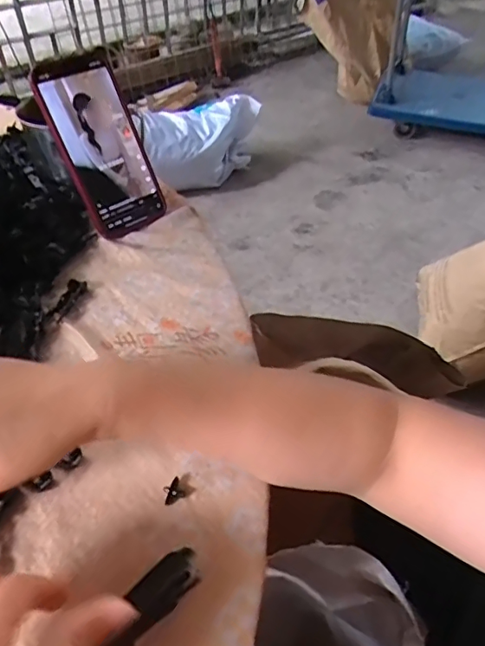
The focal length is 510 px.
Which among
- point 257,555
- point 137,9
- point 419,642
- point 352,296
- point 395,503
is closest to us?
point 257,555

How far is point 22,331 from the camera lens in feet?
1.304

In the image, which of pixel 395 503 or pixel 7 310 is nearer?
pixel 395 503

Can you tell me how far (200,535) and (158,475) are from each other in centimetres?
4.8

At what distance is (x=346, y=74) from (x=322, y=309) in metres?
0.625

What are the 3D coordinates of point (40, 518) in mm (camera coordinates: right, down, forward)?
(-125, 120, 312)

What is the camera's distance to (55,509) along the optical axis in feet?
1.039

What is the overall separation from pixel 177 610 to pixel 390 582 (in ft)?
1.008

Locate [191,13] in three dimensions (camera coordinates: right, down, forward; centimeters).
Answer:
(-15.6, -95.0, 155.6)

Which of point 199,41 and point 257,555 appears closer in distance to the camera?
point 257,555

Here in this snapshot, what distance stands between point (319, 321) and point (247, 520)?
0.360 meters

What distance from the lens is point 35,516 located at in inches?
12.33

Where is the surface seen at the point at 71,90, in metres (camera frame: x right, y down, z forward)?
(-0.149, -0.202, 0.440)

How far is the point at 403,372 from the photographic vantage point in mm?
756

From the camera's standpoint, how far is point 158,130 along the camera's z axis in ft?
4.560

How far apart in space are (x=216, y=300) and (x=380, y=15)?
0.938 meters

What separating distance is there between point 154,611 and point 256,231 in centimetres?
125.1

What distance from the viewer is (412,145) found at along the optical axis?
1577 millimetres

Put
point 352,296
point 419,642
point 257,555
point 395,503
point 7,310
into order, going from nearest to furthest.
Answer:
point 257,555
point 395,503
point 7,310
point 419,642
point 352,296

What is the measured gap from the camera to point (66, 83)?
1.439ft

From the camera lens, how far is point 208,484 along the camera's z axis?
330 millimetres

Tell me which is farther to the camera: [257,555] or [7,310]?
[7,310]

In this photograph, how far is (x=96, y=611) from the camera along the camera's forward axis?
0.749 ft
